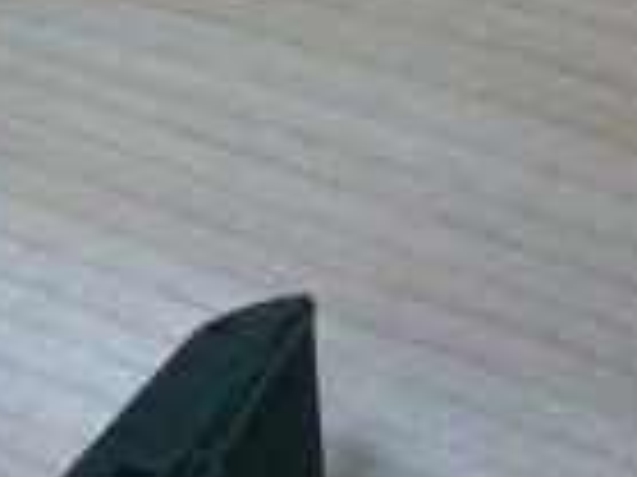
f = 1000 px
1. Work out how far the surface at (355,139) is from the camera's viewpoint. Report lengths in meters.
About 0.133 m
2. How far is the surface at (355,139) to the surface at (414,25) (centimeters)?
About 2.2 cm
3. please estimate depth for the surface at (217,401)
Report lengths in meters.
About 0.072 m
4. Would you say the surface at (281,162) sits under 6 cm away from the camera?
No
